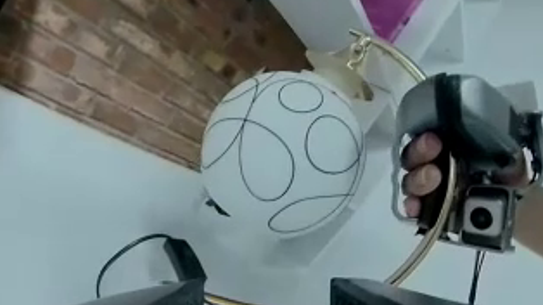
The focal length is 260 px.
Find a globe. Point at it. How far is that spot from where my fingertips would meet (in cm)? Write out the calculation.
Where the fingertips would meet: pixel (286, 273), depth ≈ 11.0 cm
Globe: pixel (284, 153), depth ≈ 16.4 cm
Ahead = object depth - fingertip depth = 16.4 - 11.0 = 5.4 cm
Right of the fingertips ≈ 0.2 cm
Down from the fingertips ≈ -5.3 cm
Distance = √(ahead² + right² + down²) = √(5.4² + 0.2² + (-5.3)²) = 7.6 cm
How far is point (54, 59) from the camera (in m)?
0.405
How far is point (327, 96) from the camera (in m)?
0.173
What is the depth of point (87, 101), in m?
0.483
